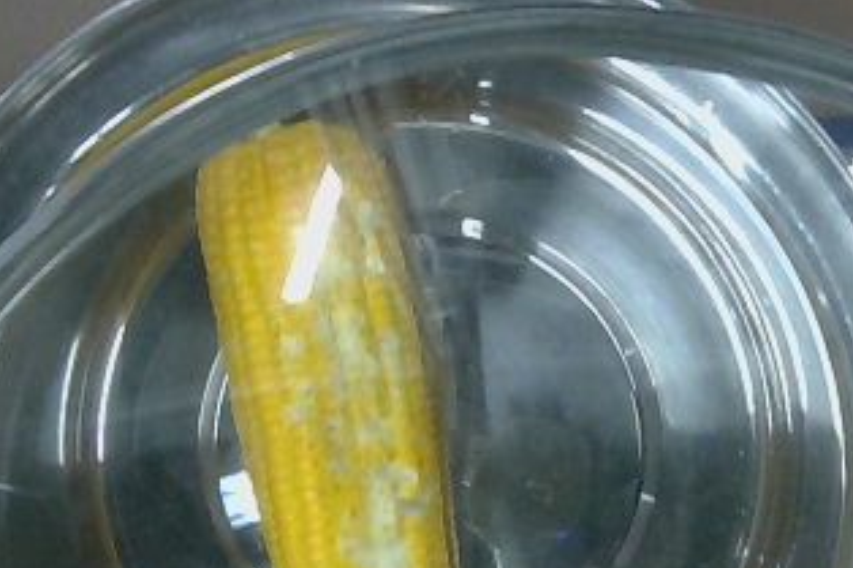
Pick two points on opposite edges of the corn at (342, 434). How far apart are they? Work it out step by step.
True size ≈ 5.0 cm
Opposite edges: (243, 454), (438, 416)
Size in the image = √((438 - 243)² + (454 - 416)²) = 199 px
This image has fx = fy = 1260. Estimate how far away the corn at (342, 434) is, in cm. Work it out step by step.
Depth = focal length · true size / size in the image = 1260 · 5.0 / 199 = 31.7 cm
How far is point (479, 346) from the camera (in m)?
0.313
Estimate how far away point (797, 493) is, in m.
0.291
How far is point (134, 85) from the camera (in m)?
0.280
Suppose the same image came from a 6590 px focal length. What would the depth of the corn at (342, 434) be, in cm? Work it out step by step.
Depth = focal length · true size / size in the image = 6590 · 5.0 / 199 = 165.6 cm
